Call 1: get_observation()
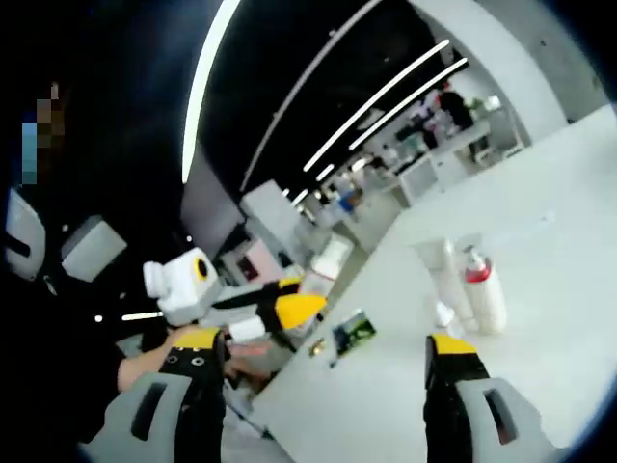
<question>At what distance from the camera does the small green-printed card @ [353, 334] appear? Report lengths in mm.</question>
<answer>The depth is 498 millimeters.</answer>
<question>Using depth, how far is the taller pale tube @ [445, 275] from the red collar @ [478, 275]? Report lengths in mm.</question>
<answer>They're about 51 millimeters apart.</answer>
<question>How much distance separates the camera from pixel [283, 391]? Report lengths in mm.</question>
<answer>Looks like 444 millimeters.</answer>
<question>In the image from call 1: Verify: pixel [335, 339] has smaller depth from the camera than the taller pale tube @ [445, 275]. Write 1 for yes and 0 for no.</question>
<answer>0</answer>
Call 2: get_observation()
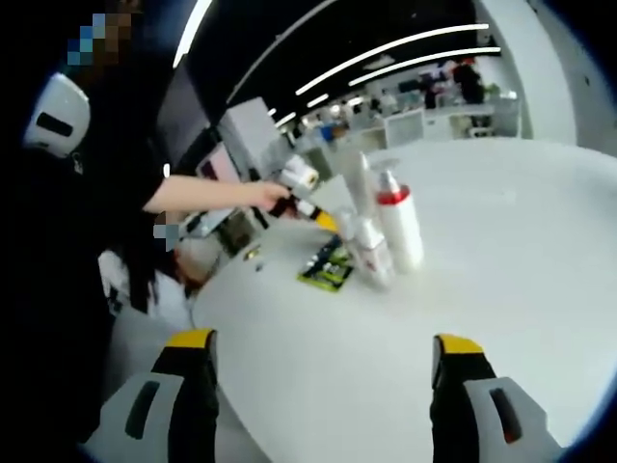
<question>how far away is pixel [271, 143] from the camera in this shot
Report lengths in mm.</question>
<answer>About 4200 millimeters from the camera.</answer>
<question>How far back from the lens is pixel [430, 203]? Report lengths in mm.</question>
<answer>About 419 millimeters from the camera.</answer>
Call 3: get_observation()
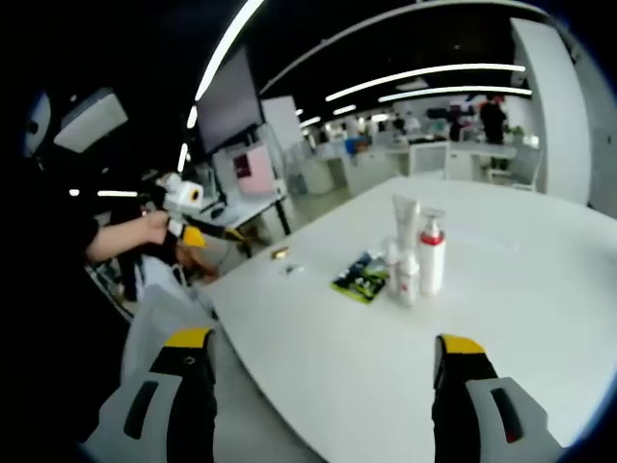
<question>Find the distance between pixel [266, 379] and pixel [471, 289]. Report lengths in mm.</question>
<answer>They're about 418 millimeters apart.</answer>
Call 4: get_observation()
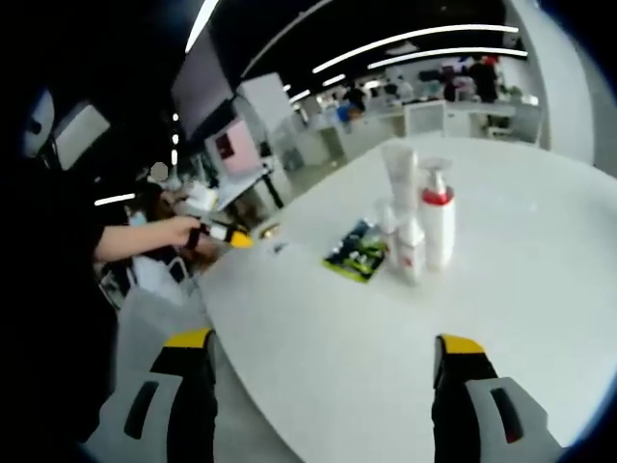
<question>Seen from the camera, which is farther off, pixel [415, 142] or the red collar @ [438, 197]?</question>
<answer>Probably pixel [415, 142].</answer>
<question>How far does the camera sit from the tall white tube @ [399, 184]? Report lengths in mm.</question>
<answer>About 263 millimeters.</answer>
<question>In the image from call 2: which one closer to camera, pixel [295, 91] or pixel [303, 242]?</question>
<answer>pixel [303, 242]</answer>
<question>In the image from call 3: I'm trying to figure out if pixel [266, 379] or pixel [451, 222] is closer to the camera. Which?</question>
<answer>Pixel [266, 379] is closest.</answer>
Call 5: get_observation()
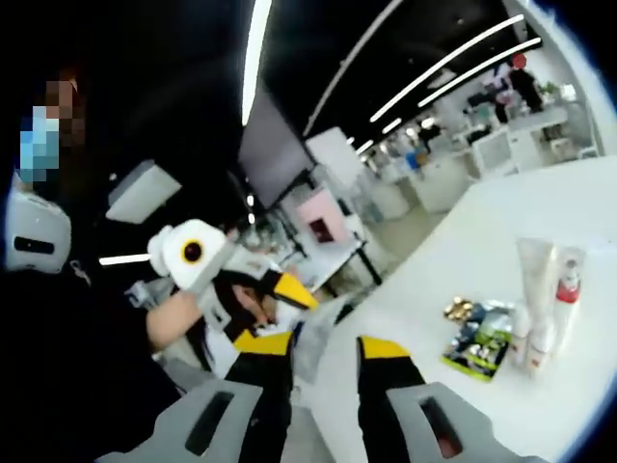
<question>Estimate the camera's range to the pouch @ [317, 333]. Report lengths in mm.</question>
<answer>122 millimeters.</answer>
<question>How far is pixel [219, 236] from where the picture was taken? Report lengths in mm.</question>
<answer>Estimated at 200 millimeters.</answer>
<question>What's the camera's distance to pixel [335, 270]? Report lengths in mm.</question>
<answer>686 millimeters or so.</answer>
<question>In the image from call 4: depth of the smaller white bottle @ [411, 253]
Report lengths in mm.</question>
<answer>The smaller white bottle @ [411, 253] sits about 244 millimeters away.</answer>
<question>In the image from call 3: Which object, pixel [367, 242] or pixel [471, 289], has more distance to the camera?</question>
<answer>Pixel [367, 242] lies farther out.</answer>
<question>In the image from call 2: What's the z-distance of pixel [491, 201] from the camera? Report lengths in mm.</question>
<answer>About 319 millimeters from the camera.</answer>
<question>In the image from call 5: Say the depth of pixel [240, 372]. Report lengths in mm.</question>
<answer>That's 67 millimeters.</answer>
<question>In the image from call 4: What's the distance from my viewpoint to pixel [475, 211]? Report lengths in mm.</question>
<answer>Around 343 millimeters.</answer>
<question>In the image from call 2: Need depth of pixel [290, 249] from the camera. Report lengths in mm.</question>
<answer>Roughly 527 millimeters.</answer>
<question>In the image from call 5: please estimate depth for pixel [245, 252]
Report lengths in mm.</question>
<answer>The depth is 223 millimeters.</answer>
